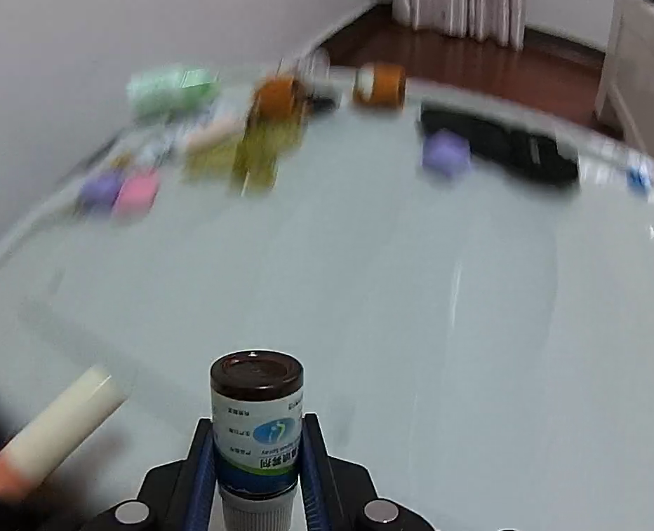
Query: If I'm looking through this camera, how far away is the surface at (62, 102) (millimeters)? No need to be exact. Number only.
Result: 539
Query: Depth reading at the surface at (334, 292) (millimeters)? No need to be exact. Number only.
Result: 245
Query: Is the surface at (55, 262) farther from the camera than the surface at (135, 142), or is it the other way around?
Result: surface at (135, 142)
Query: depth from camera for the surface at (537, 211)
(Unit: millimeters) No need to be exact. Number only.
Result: 291
